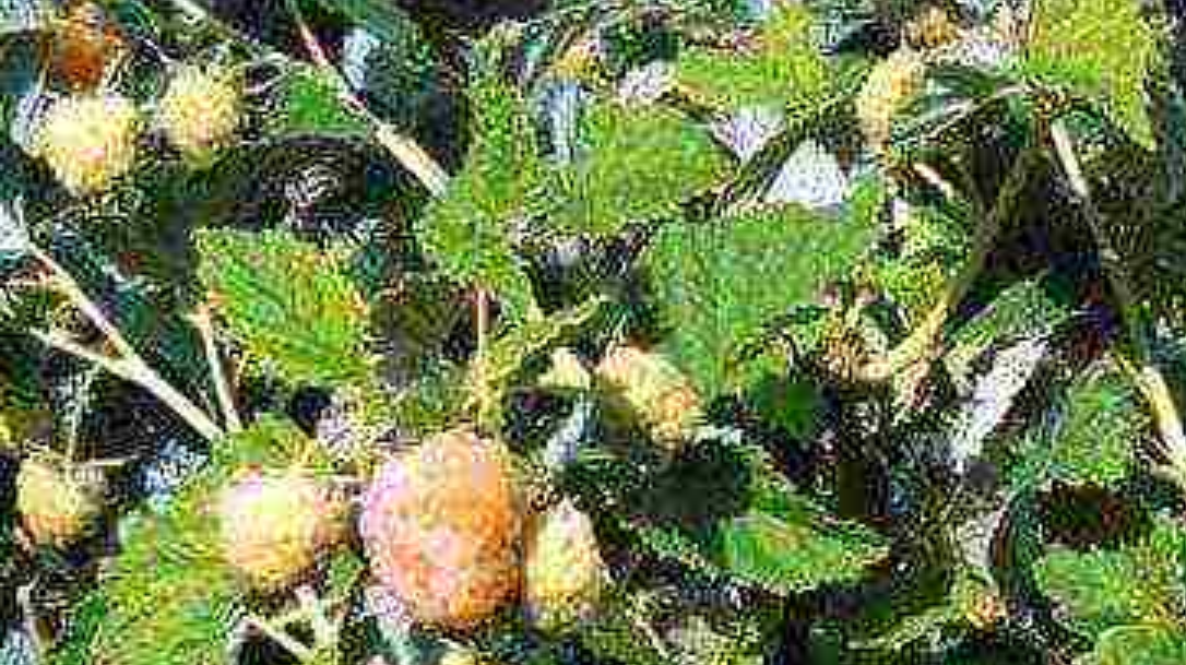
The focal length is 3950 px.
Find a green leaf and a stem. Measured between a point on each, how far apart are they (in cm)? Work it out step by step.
Green leaf: pixel (748, 280), depth ≈ 53.8 cm
Stem: pixel (1138, 339), depth ≈ 62.2 cm
Offset across the image ≈ 5.6 cm
Depth offset = 62.2 - 53.8 = 8.4 cm
Total distance = √(offset across the image² + depth offset²) = √(5.6² + 8.4²) = 10.1 cm
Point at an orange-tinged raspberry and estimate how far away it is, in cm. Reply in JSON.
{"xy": [447, 529], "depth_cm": 49.3}
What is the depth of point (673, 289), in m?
0.543
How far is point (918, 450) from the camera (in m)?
0.624
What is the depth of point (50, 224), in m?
0.652
